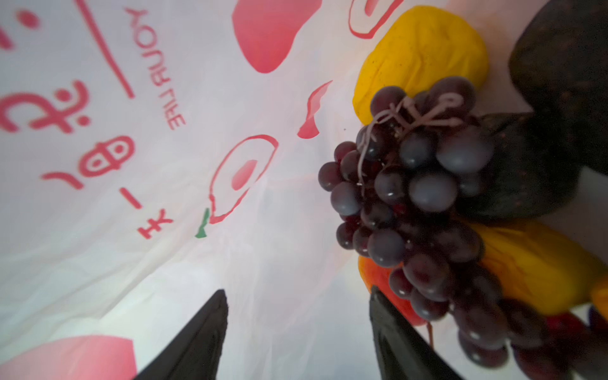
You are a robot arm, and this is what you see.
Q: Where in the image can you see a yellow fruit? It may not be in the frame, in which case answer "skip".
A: (424, 49)
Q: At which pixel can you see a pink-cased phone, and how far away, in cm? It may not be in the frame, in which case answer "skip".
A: skip
